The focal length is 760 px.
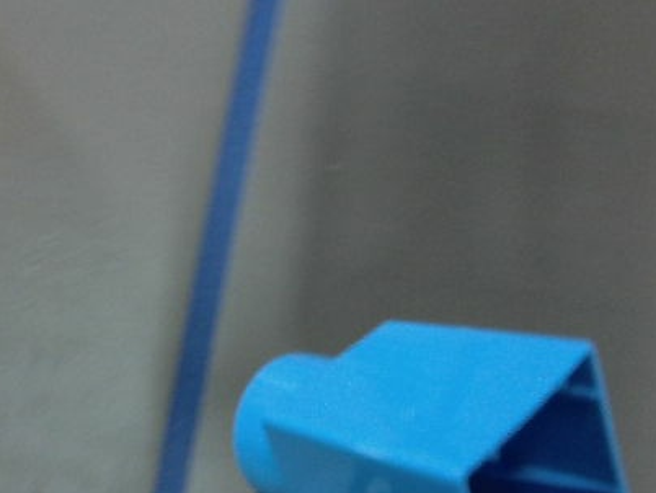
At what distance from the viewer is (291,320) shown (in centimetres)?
24.0

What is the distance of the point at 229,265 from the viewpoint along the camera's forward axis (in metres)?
0.237

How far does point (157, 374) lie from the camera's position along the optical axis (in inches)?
9.19

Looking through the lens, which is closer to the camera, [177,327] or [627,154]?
[177,327]

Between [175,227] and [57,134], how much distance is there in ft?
0.151

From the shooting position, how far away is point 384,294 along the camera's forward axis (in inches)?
9.61

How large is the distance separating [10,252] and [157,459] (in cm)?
7.9

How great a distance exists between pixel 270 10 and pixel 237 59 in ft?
0.061

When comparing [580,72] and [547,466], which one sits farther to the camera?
[580,72]

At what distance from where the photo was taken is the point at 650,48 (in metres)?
0.256

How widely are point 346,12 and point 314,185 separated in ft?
0.182

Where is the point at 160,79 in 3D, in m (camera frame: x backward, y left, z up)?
(-0.234, 0.052, 0.052)

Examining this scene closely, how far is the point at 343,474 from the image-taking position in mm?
108

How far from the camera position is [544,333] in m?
0.252

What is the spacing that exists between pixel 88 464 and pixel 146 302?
54mm

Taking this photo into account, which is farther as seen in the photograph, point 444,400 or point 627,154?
point 627,154

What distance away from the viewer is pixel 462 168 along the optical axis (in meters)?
0.247

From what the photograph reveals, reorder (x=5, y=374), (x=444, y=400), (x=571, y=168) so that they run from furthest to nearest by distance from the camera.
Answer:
(x=571, y=168) → (x=5, y=374) → (x=444, y=400)

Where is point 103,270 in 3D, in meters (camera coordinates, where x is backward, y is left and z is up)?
(-0.231, 0.070, -0.007)

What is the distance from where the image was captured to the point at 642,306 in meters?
0.256

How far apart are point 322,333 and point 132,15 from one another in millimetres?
116

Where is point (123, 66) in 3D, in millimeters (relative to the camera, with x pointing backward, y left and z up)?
(-232, 63, 56)

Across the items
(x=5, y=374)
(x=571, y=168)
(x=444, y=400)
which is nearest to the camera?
(x=444, y=400)
